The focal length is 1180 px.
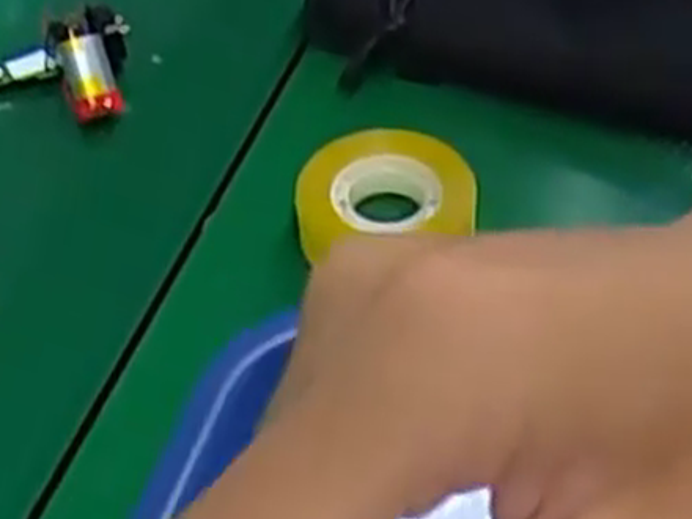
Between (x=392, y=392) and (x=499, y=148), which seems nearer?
(x=392, y=392)

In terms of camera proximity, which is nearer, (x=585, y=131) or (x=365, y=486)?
(x=365, y=486)

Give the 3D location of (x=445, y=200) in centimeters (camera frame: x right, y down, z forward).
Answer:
(3.3, -2.0, 39.3)

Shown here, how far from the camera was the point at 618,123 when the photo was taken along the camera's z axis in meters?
0.426

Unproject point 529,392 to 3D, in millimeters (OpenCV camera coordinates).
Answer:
(22, 16, 139)

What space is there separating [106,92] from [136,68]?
3.3 cm

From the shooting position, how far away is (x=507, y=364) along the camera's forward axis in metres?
0.138

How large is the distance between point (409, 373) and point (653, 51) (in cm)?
31.0

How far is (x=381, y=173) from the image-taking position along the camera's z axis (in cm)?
39.6

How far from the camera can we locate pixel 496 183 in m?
0.446

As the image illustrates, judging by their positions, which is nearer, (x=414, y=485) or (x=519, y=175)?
(x=414, y=485)

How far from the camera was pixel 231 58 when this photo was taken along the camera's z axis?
46.0 cm

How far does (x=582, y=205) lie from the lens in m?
0.444

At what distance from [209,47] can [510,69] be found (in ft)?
0.389

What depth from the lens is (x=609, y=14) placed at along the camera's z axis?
417mm

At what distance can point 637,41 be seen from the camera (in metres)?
0.416

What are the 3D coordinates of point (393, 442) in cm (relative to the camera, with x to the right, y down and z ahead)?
(0.6, 2.1, 13.8)

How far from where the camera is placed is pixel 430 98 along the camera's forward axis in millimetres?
444

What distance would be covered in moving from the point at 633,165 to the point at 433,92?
80 millimetres
